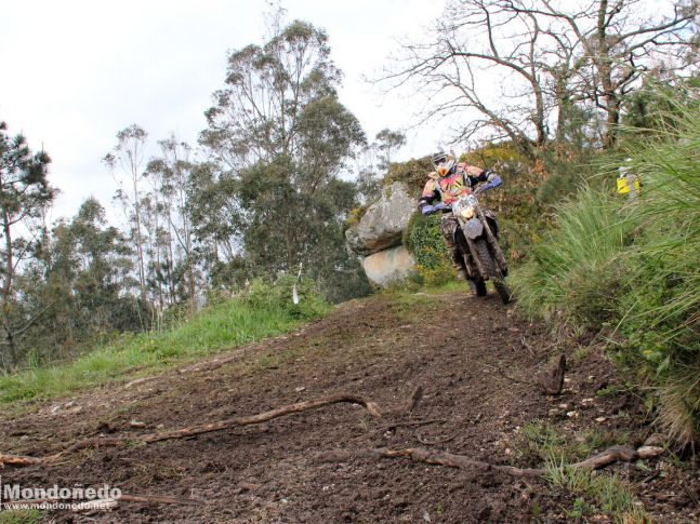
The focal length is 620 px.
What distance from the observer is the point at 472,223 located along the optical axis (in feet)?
21.7

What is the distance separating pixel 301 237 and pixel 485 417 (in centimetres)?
2384

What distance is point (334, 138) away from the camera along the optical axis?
96.6 feet

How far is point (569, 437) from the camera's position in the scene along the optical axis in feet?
7.91

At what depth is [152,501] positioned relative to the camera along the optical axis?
227cm

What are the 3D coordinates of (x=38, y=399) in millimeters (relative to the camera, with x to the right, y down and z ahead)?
(-2661, 1173, 5232)

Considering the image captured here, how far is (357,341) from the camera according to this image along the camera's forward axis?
19.3ft

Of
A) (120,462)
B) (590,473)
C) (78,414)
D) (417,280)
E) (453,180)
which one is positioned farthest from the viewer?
(417,280)

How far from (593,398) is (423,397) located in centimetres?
91

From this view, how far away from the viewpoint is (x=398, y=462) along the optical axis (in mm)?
2394

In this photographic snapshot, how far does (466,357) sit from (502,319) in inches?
60.6

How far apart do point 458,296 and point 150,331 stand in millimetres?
4435

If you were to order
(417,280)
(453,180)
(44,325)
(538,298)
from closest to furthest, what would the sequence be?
(538,298) < (453,180) < (417,280) < (44,325)

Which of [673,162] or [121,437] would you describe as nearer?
[673,162]

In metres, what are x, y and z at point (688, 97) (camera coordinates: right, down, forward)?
(1.30, -0.63, 2.42)

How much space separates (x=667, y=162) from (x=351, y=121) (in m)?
28.1

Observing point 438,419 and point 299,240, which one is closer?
point 438,419

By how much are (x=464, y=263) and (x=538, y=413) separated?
15.0 feet

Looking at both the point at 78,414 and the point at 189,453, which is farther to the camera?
the point at 78,414

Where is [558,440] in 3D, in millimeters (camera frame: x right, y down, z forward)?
(794, 679, 2377)

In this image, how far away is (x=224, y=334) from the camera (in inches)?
308

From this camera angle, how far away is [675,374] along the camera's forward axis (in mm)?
2190

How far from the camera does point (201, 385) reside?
4.76 m
